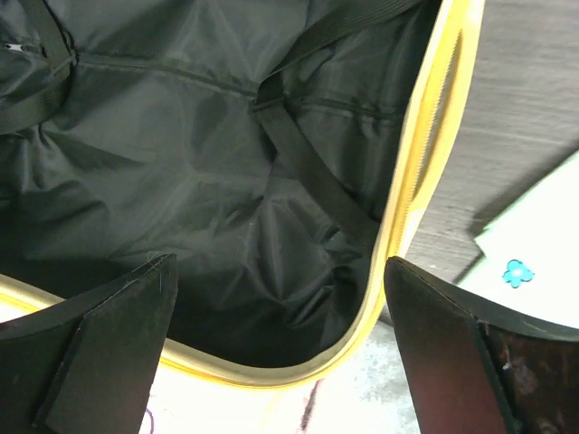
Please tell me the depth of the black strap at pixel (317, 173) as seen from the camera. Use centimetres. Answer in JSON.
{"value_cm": 27.0}
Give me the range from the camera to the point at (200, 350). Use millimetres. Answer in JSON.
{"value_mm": 255}
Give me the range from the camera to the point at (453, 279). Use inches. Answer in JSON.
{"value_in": 12.0}
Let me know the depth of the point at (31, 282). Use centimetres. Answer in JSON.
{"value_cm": 28.8}
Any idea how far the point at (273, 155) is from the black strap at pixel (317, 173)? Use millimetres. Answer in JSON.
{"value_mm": 45}
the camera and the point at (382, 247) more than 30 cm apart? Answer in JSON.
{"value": false}
